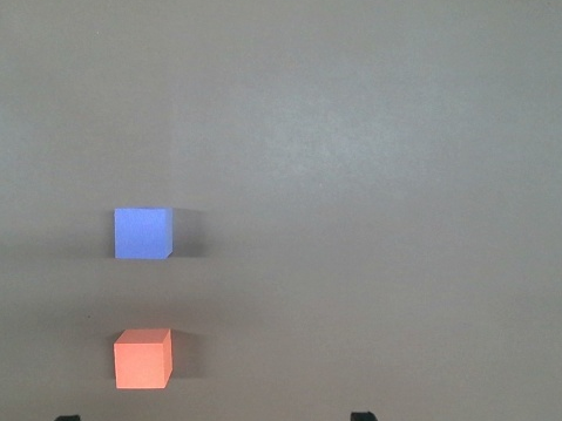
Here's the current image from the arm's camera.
(1) Assuming the blue block at (143, 230) stays put, should the orange block at (143, 362) be carried down or up in the picture to reach it?
Solution: Up
(2) Is the blue block at (143, 230) less than 9 centimeters in width?
Solution: Yes
